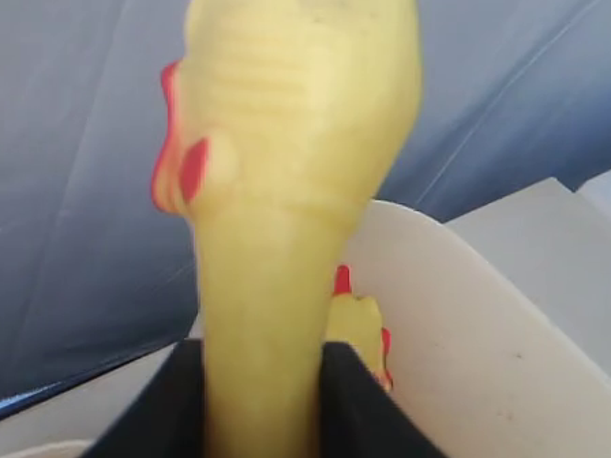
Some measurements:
[INFO] distant one of the spot at x=583, y=435, the spot at x=222, y=449: The spot at x=583, y=435.
[INFO] the spot at x=428, y=394 behind the spot at x=292, y=134 (depth): 30.1 cm.
[INFO] the spot at x=306, y=123 observed depth: 9.9 cm.
[INFO] viewer distance to the spot at x=17, y=420: 35.7 cm.
[INFO] distance camera to the spot at x=325, y=454: 10.8 cm.
